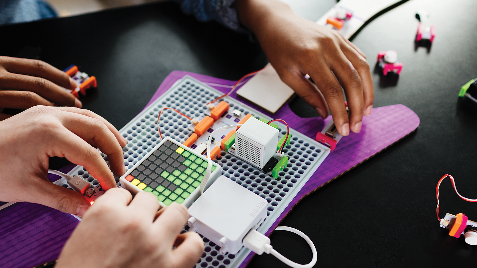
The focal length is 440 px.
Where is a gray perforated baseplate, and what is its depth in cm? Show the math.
Location: (230, 164)
Edges: (163, 95), (260, 231)
Size in the image = √((260 − 163)² + (231 − 95)²) = 167 px
Real size ≈ 13.5 cm
Depth = focal length × real size / size in the image = 440 × 13.5 / 167 = 35.6 cm
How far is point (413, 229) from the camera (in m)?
0.32
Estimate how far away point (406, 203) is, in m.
0.34
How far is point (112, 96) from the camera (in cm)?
41.6
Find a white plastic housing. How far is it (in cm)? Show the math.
Location: (227, 214)
Edges: (189, 225), (266, 202)
Size in the image = √((266 − 189)² + (225 − 202)²) = 80 px
Real size ≈ 5.6 cm
Depth = focal length × real size / size in the image = 440 × 5.6 / 80 = 30.8 cm
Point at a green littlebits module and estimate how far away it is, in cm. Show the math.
Location: (170, 173)
Edges: (120, 177), (221, 170)
Size in the image = √((221 − 120)² + (177 − 170)²) = 101 px
Real size ≈ 7.4 cm
Depth = focal length × real size / size in the image = 440 × 7.4 / 101 = 32.2 cm
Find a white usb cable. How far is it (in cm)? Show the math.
Location: (267, 248)
Edges: (244, 237), (317, 257)
Size in the image = √((317 − 244)² + (257 − 237)²) = 76 px
Real size ≈ 5.2 cm
Depth = focal length × real size / size in the image = 440 × 5.2 / 76 = 30.1 cm
